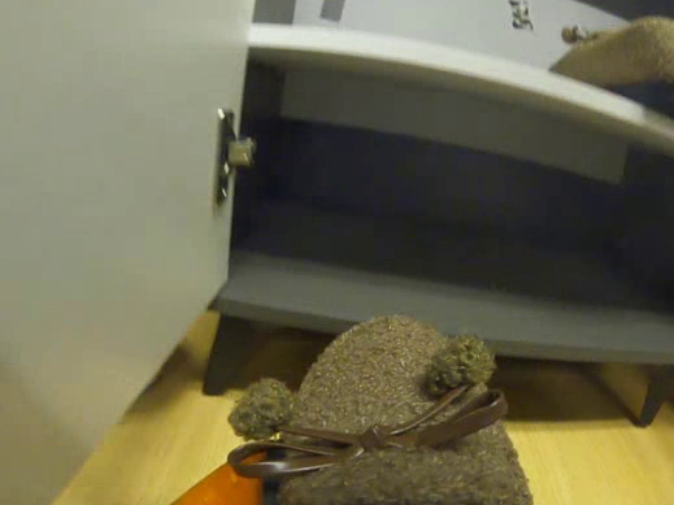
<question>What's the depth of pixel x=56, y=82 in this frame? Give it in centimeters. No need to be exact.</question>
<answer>9 centimeters.</answer>
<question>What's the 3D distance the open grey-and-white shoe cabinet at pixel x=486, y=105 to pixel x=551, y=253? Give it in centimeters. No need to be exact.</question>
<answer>22 centimeters.</answer>
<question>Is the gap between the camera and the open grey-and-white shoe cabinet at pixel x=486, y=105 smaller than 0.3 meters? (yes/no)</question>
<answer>No.</answer>
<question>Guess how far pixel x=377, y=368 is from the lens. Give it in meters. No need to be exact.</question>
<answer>0.13 meters.</answer>
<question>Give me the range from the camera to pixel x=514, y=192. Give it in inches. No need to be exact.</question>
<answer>20 inches.</answer>
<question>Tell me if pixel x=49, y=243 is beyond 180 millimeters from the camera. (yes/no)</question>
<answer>No.</answer>
